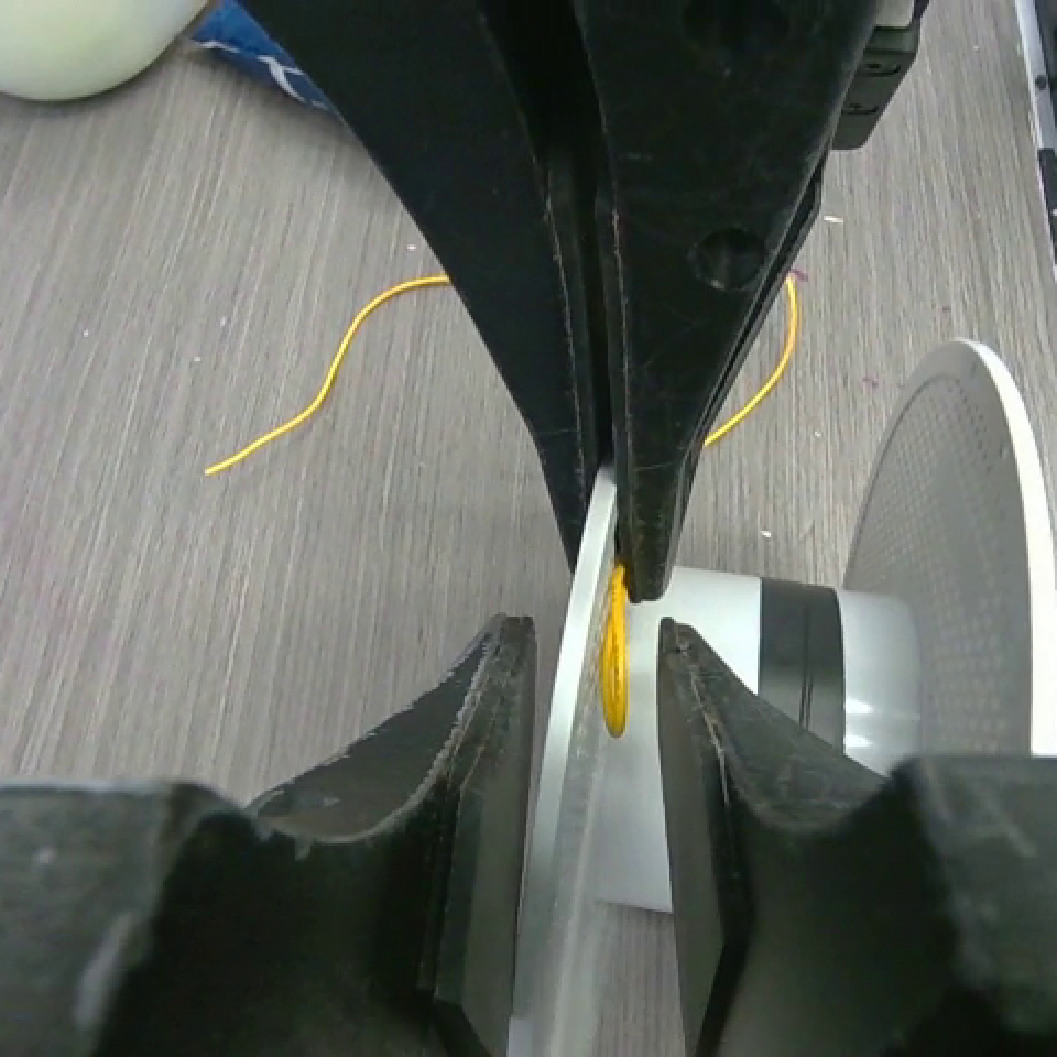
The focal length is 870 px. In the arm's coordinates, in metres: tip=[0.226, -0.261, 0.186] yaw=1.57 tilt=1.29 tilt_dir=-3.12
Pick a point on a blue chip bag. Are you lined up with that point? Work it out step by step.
Blue chip bag: at (227, 31)
Where the gripper would land if lowered straight down: (594, 638)
Offset right in the image ~ -0.199 m
Offset up in the image ~ 0.361 m
Image right, in the arm's axes = (cos(yaw), sin(yaw)) = (cos(1.57), sin(1.57)) = (0.001, 1.000)
Image up, in the arm's axes = (-sin(yaw), cos(yaw)) = (-1.000, 0.001)
Move = offset right * image right + offset up * image up = -0.199 * (0.001, 1.000) + 0.361 * (-1.000, 0.001) = (-0.361, -0.199) m
Goal = tip + move = (0.226, -0.261) + (-0.361, -0.199) = (-0.135, -0.460) m
Distance to move = sqrt((-0.361)**2 + (-0.199)**2) = 0.412 m
Lined up (within 0.02 m)? 0.412 >= 0.02, so no
